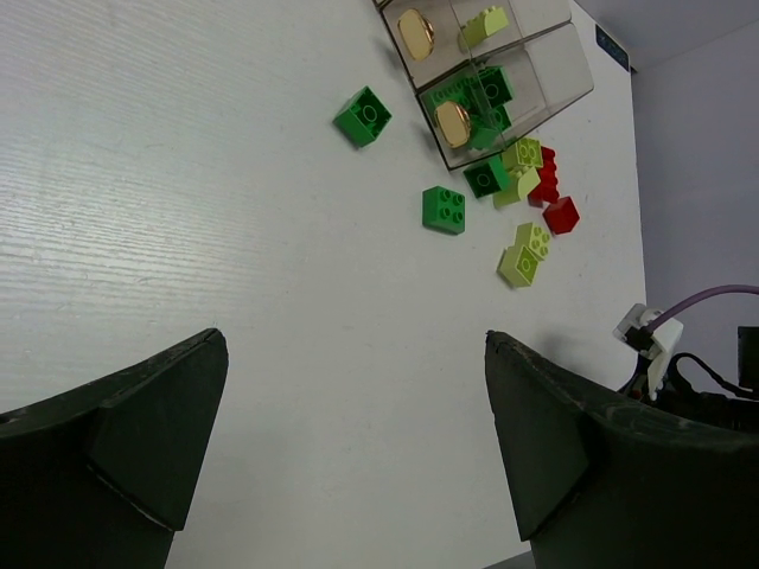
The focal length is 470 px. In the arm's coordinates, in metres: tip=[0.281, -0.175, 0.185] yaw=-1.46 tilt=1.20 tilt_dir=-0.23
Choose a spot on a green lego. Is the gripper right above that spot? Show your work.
Green lego: at (362, 119)
Spot straight below the gripper: (179, 356)
Error right in the image ~ 0.115 m
Error up in the image ~ 0.186 m
Image right, in the arm's axes = (cos(yaw), sin(yaw)) = (cos(-1.46), sin(-1.46)) = (0.111, -0.994)
Image up, in the arm's axes = (-sin(yaw), cos(yaw)) = (0.994, 0.111)
Move = error right * image right + error up * image up = 0.115 * (0.111, -0.994) + 0.186 * (0.994, 0.111) = (0.198, -0.094) m
Target = tip + move = (0.281, -0.175) + (0.198, -0.094) = (0.479, -0.269) m
Distance to move = sqrt(0.198**2 + (-0.094)**2) = 0.219 m
Lined up (within 0.02 m)? 0.219 >= 0.02, so no
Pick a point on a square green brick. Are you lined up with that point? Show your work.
Square green brick: at (534, 237)
Spot straight below the gripper: (179, 356)
Error right in the image ~ 0.345 m
Error up in the image ~ 0.134 m
Image right, in the arm's axes = (cos(yaw), sin(yaw)) = (cos(-1.46), sin(-1.46)) = (0.111, -0.994)
Image up, in the arm's axes = (-sin(yaw), cos(yaw)) = (0.994, 0.111)
Move = error right * image right + error up * image up = 0.345 * (0.111, -0.994) + 0.134 * (0.994, 0.111) = (0.171, -0.328) m
Target = tip + move = (0.281, -0.175) + (0.171, -0.328) = (0.452, -0.503) m
Distance to move = sqrt(0.171**2 + (-0.328)**2) = 0.370 m
Lined up (within 0.02 m)? 0.370 >= 0.02, so no
